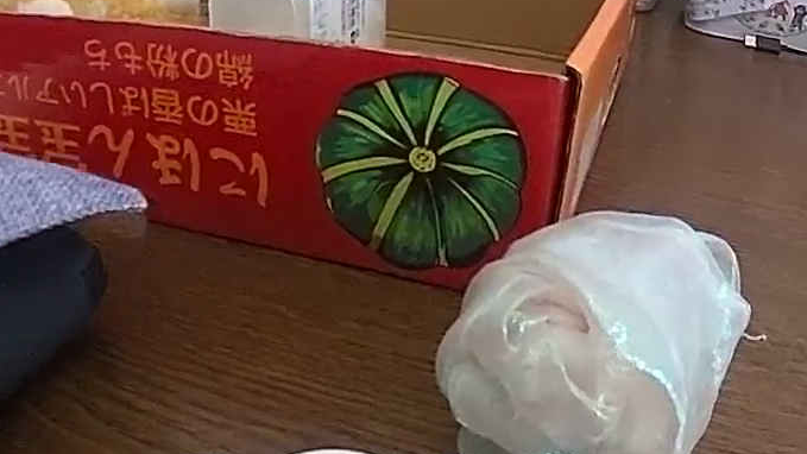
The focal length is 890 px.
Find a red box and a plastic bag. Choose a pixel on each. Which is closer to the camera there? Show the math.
Red box: at (414, 155), depth ≈ 23.5 cm
Plastic bag: at (585, 353), depth ≈ 15.4 cm
Comparison: 15.4 < 23.5
Closer to the camera: plastic bag
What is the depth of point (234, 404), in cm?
21.6
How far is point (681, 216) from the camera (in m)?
0.299
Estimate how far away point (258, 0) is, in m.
0.314
